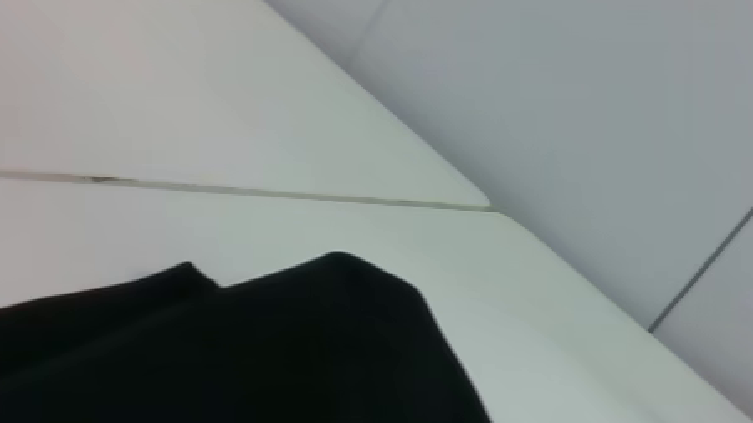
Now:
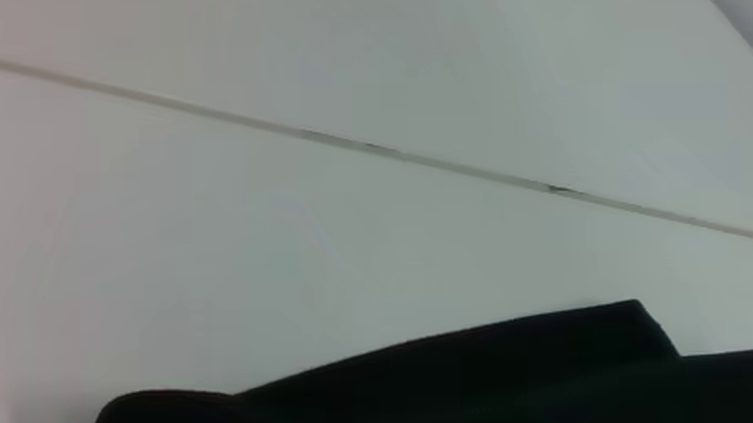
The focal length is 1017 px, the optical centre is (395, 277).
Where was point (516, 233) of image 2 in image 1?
[54, 223]
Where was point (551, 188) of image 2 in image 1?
[93, 178]
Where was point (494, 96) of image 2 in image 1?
[21, 102]
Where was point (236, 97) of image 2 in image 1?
out of view
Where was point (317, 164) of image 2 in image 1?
out of view
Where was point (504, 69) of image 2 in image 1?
[31, 77]
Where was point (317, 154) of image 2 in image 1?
out of view
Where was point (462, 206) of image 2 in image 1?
out of view
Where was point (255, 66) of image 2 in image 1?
out of view
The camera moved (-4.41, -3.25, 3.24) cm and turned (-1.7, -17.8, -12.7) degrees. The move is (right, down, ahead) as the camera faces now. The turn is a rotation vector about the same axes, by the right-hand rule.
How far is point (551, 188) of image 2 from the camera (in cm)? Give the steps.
In image 1: (93, 178)
Lens distortion: small
Without the rotation = (93, 178) rotated by (1.7, 17.8, 12.7) degrees = (446, 124)
Shift in x = 446 - 551 = -105 px
Pixels from centre = 446 - 395 = 51 px
Depth = (focal length * move right - pixels from centre * move ahead) / shift = (1017 * (-4.41) - 51 * 3.24) / (-105) = (-4484.97 - 165.24) / (-105) = -4650.21 / (-105) = 44.3 cm
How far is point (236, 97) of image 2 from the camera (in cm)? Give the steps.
In image 1: out of view, so can't triangulate
Estimated depth: about 34.2 cm
